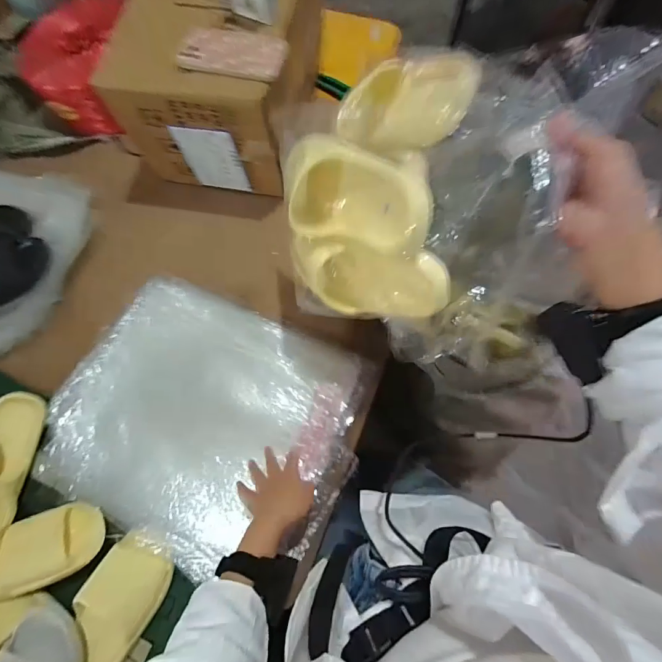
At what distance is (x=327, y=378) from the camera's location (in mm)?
661

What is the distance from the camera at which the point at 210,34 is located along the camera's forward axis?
577 mm

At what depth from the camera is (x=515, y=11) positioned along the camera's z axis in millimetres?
1711

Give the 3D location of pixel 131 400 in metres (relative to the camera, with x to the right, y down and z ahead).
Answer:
(-0.335, 0.117, 0.632)

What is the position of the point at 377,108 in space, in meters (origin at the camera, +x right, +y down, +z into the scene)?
(0.053, -0.253, 0.428)

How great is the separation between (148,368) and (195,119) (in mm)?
418

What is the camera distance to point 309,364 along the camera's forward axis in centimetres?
66.5

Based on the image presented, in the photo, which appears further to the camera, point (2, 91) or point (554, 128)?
point (2, 91)

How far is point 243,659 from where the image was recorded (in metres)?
0.334

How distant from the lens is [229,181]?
800 mm

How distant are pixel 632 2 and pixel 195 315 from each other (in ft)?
5.394

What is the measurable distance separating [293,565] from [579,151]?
0.527 m

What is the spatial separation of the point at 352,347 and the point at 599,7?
1449 millimetres

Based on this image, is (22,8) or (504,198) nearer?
(504,198)

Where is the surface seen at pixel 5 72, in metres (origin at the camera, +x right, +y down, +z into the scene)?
(-0.766, -0.608, 0.886)

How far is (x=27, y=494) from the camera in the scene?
2.023 feet

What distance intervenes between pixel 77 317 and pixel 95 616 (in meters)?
0.522

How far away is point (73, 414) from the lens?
618mm

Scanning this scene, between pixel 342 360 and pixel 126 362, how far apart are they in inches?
14.84

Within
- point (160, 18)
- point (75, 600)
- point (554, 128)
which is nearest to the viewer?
point (554, 128)

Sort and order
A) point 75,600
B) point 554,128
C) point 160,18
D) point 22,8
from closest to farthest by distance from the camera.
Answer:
point 554,128 < point 75,600 < point 160,18 < point 22,8

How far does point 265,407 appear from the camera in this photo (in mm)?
632
